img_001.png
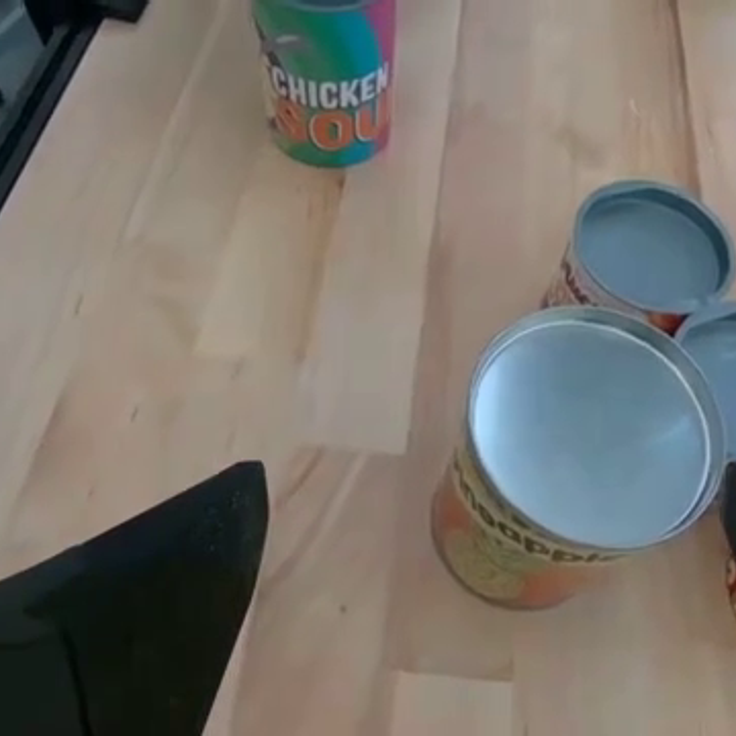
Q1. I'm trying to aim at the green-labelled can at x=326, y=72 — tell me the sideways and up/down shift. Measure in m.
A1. left 0.061 m; up 0.076 m

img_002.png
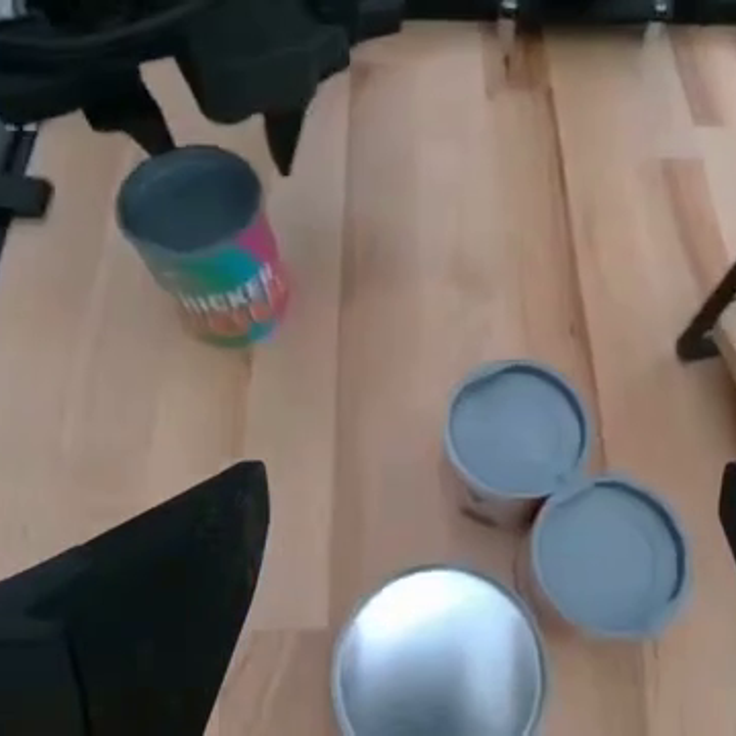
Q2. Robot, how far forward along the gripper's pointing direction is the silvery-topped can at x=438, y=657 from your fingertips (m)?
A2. about 0.068 m

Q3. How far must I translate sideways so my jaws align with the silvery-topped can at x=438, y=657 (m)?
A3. left 0.012 m

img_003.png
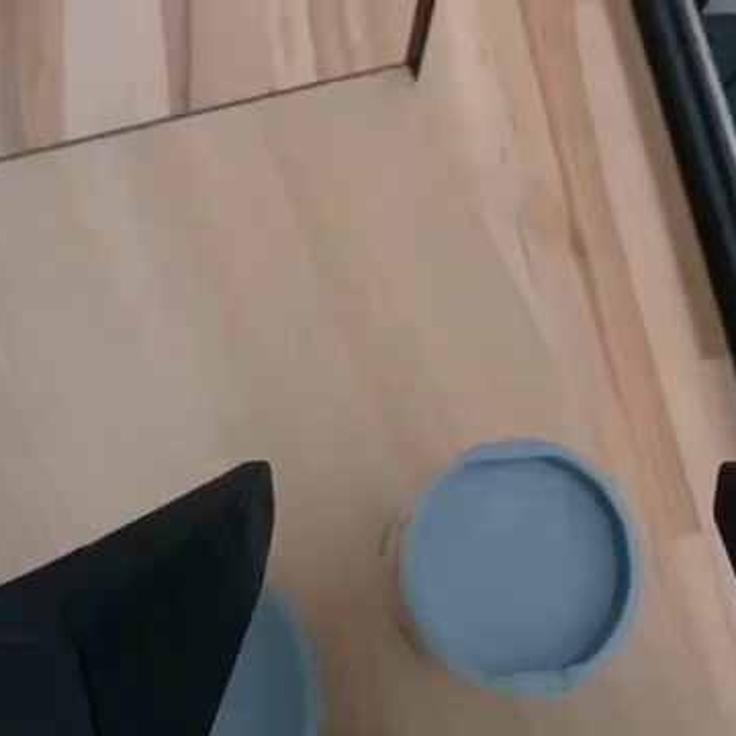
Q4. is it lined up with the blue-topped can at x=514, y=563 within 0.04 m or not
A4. nope

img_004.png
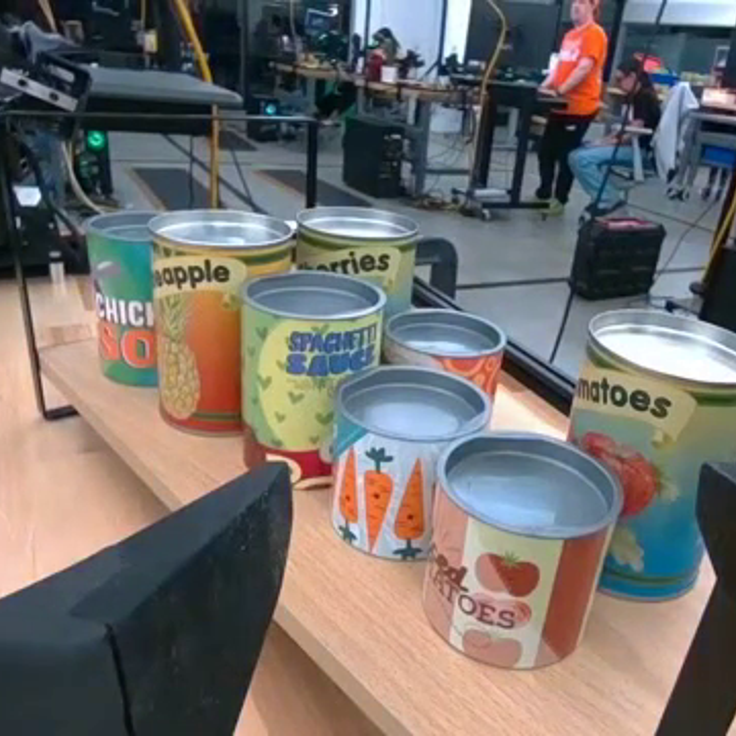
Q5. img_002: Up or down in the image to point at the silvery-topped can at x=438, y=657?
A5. down

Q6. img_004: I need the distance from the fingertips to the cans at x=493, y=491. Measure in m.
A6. about 0.127 m

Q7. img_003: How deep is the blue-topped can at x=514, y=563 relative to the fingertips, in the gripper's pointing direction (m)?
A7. about 0.054 m

